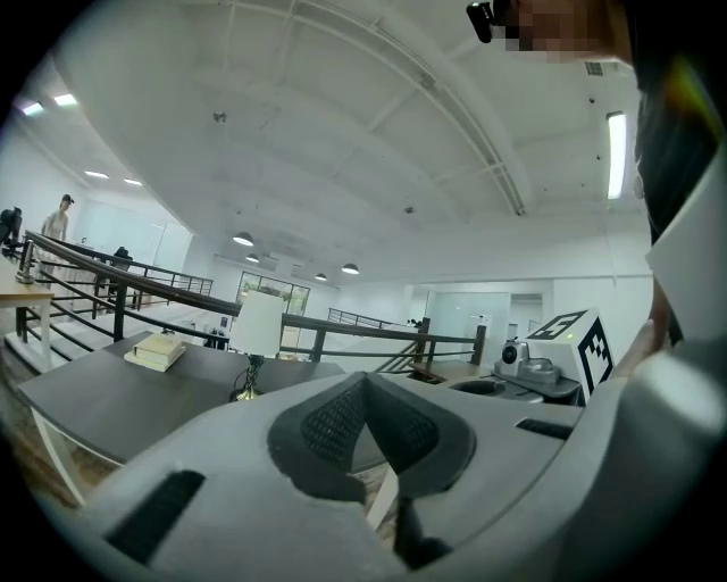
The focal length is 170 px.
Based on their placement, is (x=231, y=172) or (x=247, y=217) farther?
(x=247, y=217)

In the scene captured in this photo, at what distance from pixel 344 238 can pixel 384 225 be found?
158.6 cm

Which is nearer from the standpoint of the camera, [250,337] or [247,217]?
[250,337]

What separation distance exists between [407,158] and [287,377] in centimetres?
337.4

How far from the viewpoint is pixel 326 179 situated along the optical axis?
3.38m

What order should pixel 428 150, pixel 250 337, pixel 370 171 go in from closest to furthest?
1. pixel 250 337
2. pixel 428 150
3. pixel 370 171

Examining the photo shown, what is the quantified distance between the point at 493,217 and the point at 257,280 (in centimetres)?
813.9

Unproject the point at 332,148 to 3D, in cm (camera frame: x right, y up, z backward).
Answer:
(-57.5, 253.0, -256.2)

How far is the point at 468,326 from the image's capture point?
15.742 feet

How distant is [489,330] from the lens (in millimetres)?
4310

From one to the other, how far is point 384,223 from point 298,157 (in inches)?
110.69

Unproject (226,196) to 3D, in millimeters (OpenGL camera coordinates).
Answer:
(-4014, 2707, -3859)

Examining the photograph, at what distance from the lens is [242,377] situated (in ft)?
2.04

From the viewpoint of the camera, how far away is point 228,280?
6.12 metres

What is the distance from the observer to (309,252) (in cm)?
672.7

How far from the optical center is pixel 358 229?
5228mm

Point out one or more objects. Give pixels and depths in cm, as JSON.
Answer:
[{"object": "lamp", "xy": [258, 333], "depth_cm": 46.3}]

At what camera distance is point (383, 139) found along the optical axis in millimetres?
2199
